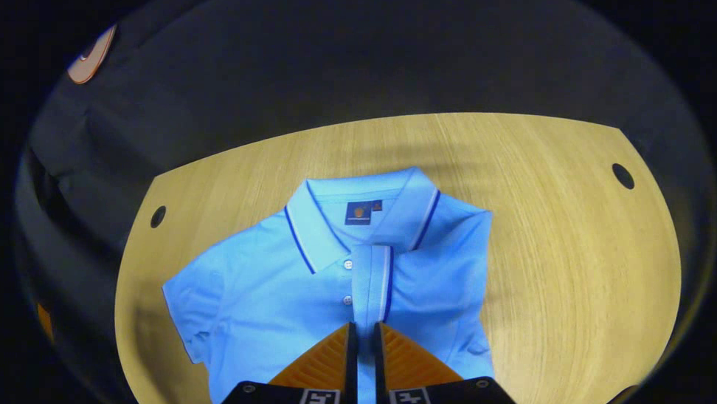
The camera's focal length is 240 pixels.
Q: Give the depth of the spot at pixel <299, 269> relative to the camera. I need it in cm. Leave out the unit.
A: 22.9
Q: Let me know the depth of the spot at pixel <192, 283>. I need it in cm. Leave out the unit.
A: 24.1
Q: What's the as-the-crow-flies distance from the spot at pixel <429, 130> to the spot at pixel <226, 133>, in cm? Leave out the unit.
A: 33.8
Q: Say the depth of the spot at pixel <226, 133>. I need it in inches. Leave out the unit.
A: 14.1
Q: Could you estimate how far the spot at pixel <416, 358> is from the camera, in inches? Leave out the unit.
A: 3.6
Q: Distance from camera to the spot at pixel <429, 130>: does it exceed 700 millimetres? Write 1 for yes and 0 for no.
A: 0
